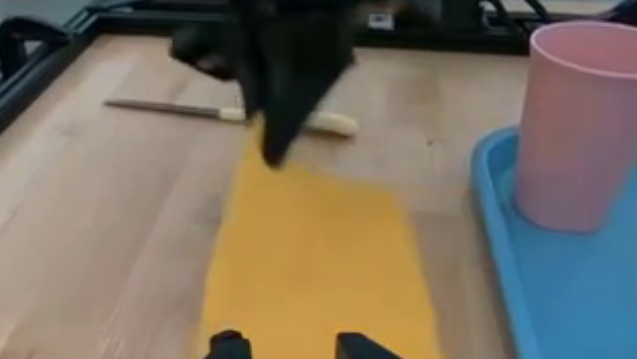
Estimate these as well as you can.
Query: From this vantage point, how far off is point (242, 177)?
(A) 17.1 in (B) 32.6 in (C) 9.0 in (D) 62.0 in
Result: A
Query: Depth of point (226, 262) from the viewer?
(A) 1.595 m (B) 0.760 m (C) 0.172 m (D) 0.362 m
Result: D
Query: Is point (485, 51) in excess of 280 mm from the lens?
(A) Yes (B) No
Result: A
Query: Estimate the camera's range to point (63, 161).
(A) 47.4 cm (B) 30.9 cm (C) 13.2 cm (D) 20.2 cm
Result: A
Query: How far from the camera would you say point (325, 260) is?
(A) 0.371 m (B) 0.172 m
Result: A
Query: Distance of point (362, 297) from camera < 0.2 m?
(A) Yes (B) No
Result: B
